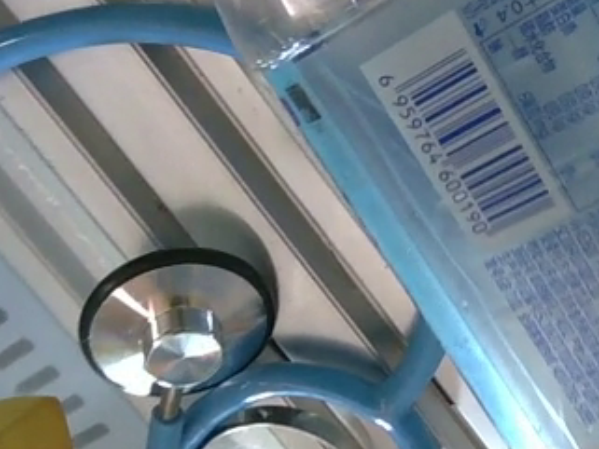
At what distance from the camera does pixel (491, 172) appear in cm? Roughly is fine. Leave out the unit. 10
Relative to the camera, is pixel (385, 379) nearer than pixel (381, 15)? No.
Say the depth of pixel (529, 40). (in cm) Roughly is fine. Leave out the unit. 9
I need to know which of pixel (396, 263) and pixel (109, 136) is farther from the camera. pixel (109, 136)
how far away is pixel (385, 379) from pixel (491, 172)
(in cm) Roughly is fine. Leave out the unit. 10
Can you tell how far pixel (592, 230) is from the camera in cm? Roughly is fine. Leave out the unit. 10
